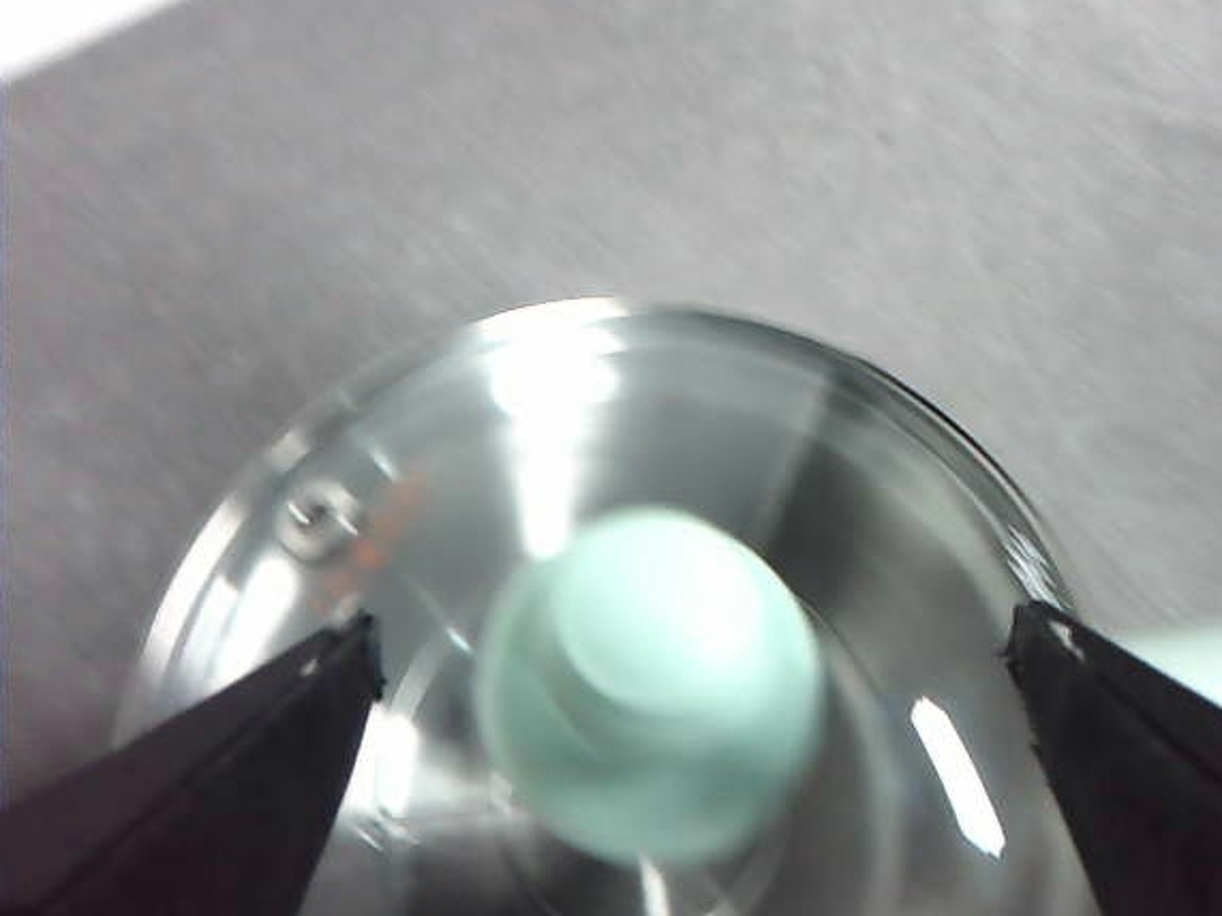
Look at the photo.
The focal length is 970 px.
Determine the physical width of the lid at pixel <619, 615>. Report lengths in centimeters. Approx. 4.6 centimeters.
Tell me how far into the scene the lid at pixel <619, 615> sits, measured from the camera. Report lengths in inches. Approx. 4.8 inches.
